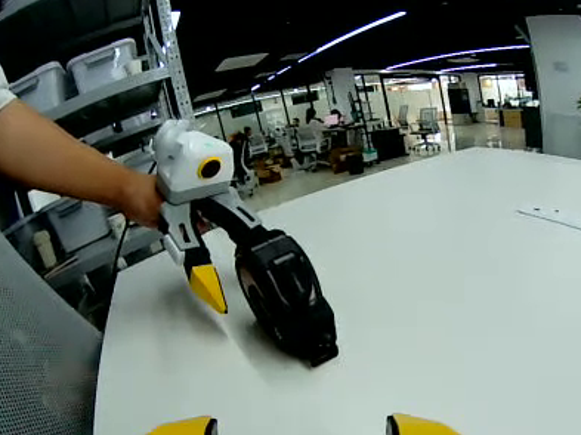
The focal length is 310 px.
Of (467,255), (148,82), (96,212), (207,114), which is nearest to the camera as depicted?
(467,255)

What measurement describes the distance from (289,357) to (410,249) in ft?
0.666

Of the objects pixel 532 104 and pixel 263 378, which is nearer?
pixel 263 378

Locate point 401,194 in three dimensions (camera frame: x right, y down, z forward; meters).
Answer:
(0.208, -0.048, 0.567)

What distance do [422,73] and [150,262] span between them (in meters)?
6.277

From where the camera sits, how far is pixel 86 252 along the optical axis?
1020 mm

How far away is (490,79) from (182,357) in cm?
678.1

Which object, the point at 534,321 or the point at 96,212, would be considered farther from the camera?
the point at 96,212

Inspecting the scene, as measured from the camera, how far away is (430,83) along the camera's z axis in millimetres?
5358

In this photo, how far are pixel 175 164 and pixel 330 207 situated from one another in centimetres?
34.8

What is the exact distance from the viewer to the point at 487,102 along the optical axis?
5.062 metres

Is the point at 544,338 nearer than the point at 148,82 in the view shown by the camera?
Yes

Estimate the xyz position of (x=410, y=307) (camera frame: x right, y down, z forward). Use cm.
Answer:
(10.3, 7.4, 24.6)

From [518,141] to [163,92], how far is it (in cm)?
520.8

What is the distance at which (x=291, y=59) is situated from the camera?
5.249 m

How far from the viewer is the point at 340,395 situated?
0.175 metres

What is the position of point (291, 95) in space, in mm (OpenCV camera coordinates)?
(10, -2285, 5542)

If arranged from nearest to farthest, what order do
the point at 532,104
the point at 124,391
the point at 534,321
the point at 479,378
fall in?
the point at 479,378, the point at 534,321, the point at 124,391, the point at 532,104

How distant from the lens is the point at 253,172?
484.9 cm

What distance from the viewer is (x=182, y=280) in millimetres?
425

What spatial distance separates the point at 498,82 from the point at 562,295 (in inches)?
258.51

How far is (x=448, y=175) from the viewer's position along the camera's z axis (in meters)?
0.646

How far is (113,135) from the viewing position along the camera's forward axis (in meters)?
1.899
